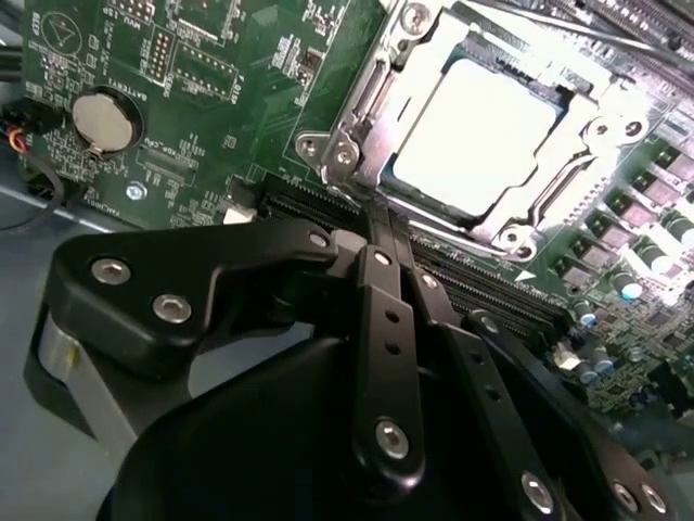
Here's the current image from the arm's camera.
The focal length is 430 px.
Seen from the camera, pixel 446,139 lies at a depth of 14.0 cm.
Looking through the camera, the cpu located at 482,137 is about 13.9 cm away.
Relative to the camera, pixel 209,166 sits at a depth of 15.8 cm.
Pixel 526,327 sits 18.9 cm from the camera.
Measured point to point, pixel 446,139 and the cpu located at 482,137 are 1.1 cm apart.
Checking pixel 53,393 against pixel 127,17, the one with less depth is pixel 53,393.
